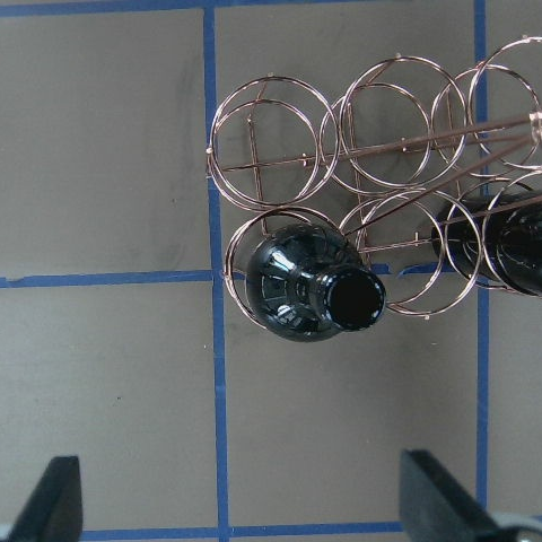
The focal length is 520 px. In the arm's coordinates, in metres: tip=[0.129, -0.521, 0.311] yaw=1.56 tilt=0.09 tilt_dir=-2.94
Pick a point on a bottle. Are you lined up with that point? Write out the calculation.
Bottle: at (312, 290)
Going straight down, the gripper lands at: (219, 333)
Offset right in the image ~ 0.039 m
Offset up in the image ~ 0.048 m
Image right, in the arm's axes = (cos(yaw), sin(yaw)) = (cos(1.56), sin(1.56)) = (0.011, 1.000)
Image up, in the arm's axes = (-sin(yaw), cos(yaw)) = (-1.000, 0.011)
Move = offset right * image right + offset up * image up = 0.039 * (0.011, 1.000) + 0.048 * (-1.000, 0.011) = (-0.048, 0.040) m
Goal = tip + move = (0.129, -0.521) + (-0.048, 0.040) = (0.081, -0.481) m
Distance to move = sqrt((-0.048)**2 + 0.040**2) = 0.062 m
Lined up (within 0.02 m)? 0.062 >= 0.02, so no
